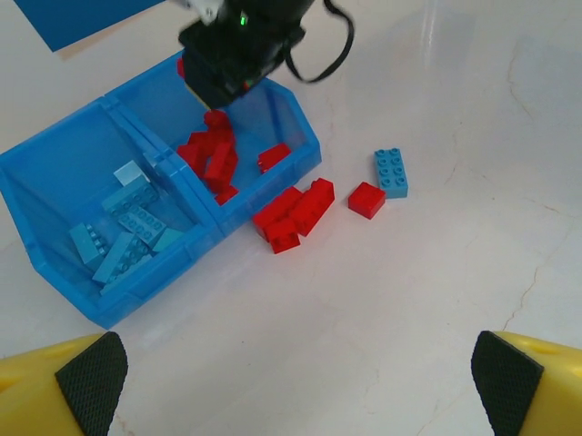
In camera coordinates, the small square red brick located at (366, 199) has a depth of forty centimetres.
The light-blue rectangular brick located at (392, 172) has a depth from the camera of forty-two centimetres.
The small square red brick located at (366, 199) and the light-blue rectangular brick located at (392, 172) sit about five centimetres from each other.
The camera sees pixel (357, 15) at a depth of sixty-eight centimetres.
